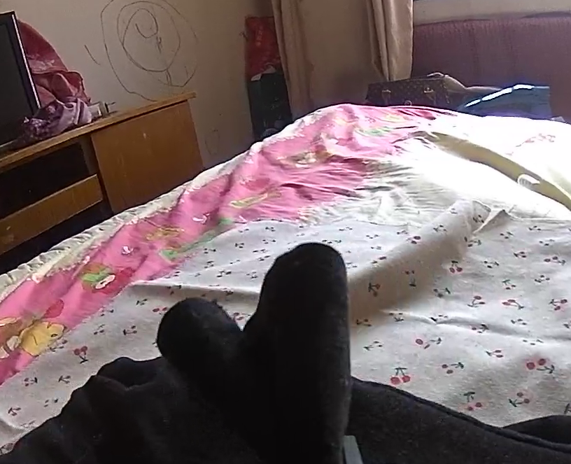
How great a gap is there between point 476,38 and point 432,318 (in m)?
1.855

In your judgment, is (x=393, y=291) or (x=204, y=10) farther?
(x=204, y=10)

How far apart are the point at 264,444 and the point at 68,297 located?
49.1 cm

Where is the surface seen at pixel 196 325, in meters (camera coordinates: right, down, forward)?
(-0.020, 0.020, 0.112)

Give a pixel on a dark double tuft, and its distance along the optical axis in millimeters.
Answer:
(282, 343), 107 millimeters

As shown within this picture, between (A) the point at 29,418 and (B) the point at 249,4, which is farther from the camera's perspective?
(B) the point at 249,4

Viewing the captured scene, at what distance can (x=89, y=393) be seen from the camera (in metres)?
0.267

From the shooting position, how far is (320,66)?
2205mm

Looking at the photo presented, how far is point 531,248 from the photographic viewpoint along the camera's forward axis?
43.6 centimetres

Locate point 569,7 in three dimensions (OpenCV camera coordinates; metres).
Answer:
(1.092, -0.947, 1.719)

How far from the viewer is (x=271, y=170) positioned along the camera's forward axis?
91.8 centimetres

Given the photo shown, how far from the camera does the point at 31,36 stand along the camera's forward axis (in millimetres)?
1448

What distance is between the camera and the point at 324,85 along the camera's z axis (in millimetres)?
2222

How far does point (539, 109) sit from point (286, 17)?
118.5 centimetres

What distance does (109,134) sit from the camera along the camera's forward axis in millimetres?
1251

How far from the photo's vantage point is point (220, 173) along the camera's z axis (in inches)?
38.21

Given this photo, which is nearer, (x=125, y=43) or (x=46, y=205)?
(x=46, y=205)

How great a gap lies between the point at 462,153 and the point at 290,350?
2.525 ft
